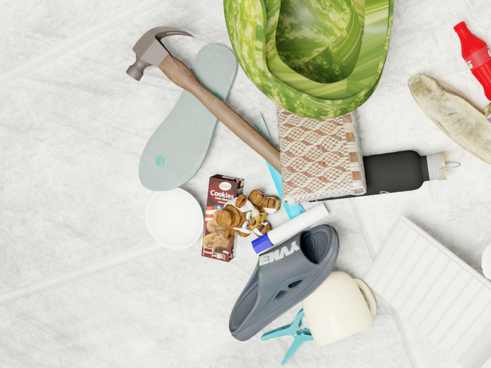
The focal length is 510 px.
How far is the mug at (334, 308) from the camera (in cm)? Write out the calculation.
Edge pixels: (305, 319), (372, 291)
Physical size across the line of sight ≈ 11.5 cm
Size in the image = √((372 - 305)² + (319 - 291)²) = 73 px
Depth = focal length × physical size / size in the image = 510 × 11.5 / 73 = 80.3 cm
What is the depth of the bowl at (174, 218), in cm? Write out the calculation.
Edge pixels: (176, 188), (176, 250)
Physical size across the line of sight ≈ 10.8 cm
Size in the image = 250 - 188 = 62 px
Depth = focal length × physical size / size in the image = 510 × 10.8 / 62 = 88.8 cm
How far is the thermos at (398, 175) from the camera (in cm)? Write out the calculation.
Edge pixels: (364, 173), (447, 163)
Physical size across the line of sight ≈ 12.7 cm
Size in the image = √((447 - 364)² + (173 - 163)²) = 84 px
Depth = focal length × physical size / size in the image = 510 × 12.7 / 84 = 77.1 cm
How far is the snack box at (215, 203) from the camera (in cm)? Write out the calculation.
Edge pixels: (227, 176), (215, 259)
Physical size across the line of sight ≈ 14.4 cm
Size in the image = √((227 - 215)² + (259 - 176)²) = 84 px
Depth = focal length × physical size / size in the image = 510 × 14.4 / 84 = 87.4 cm
